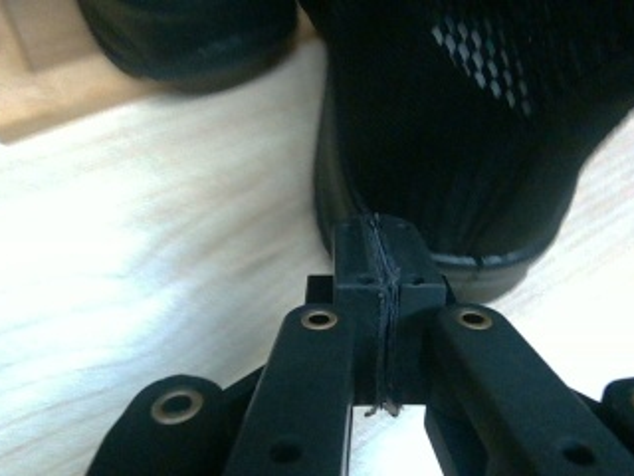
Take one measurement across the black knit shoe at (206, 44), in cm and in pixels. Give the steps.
Actual size ~ 7.4 cm
Edges: (100, 44), (288, 44)
Apparent size = 288 - 100 = 188 px
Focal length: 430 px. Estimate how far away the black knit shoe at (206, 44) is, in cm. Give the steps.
Distance = focal length * actual size / apparent size = 430 * 7.4 / 188 = 16.9 cm
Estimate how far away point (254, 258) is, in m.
0.16
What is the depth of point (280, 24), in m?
0.17
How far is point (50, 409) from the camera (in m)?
0.13
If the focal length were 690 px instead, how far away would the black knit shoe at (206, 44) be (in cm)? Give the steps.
Distance = focal length * actual size / apparent size = 690 * 7.4 / 188 = 27.2 cm
